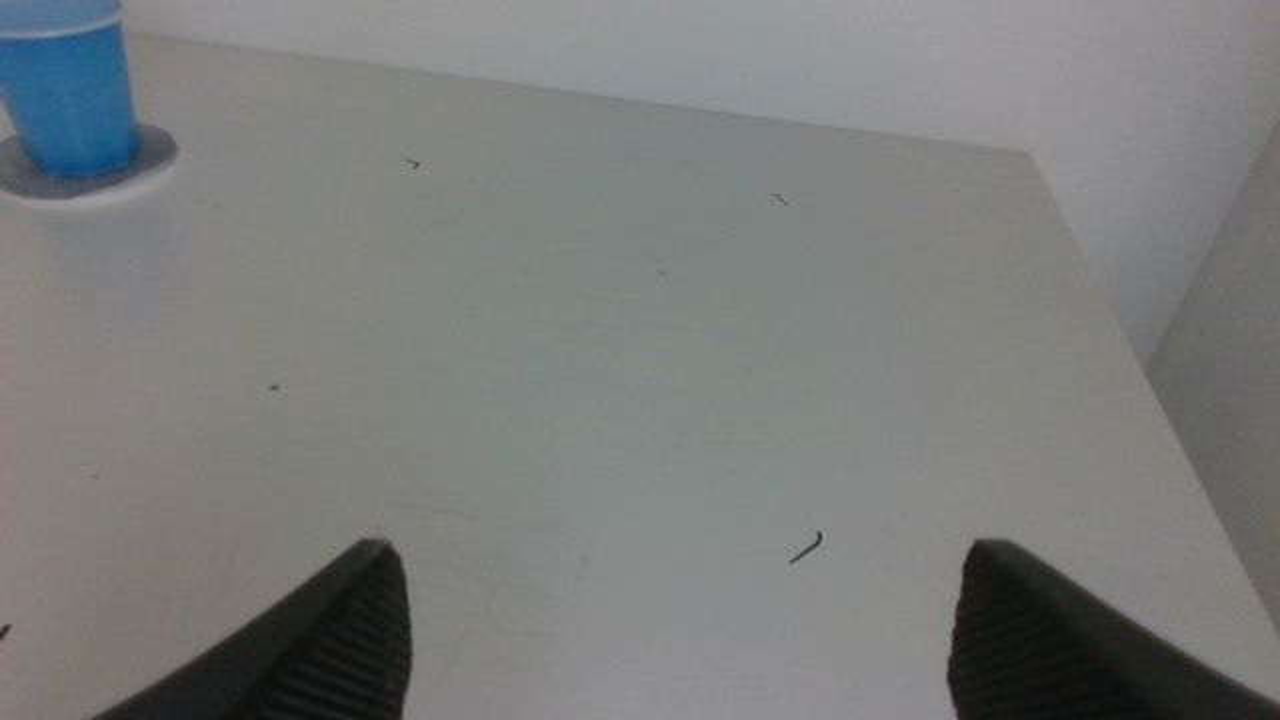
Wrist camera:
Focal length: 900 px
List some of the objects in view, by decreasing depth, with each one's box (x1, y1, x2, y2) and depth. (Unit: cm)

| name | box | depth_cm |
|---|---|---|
| gray round coaster | [0, 124, 178, 200] | 44.5 |
| blue plastic cup | [0, 0, 140, 178] | 42.4 |

